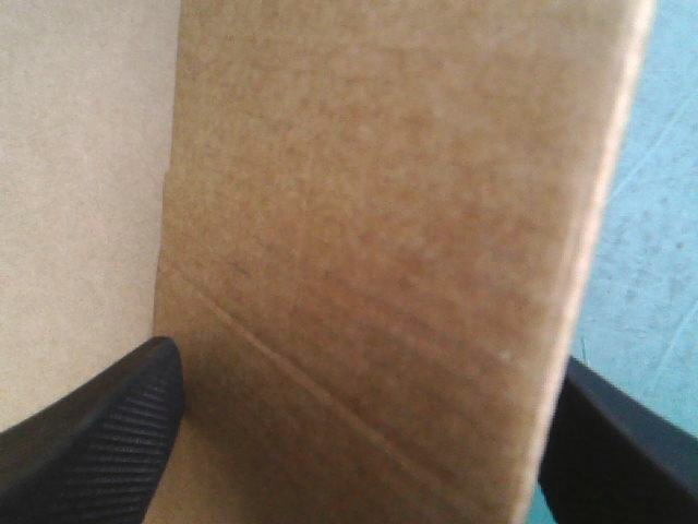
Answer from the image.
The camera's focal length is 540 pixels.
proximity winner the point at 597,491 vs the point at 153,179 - the point at 597,491
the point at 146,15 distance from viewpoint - 0.16 m
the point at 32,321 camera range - 0.18 m
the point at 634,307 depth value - 0.17 m
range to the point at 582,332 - 0.17 m
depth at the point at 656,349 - 0.17 m
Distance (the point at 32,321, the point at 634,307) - 0.19 m
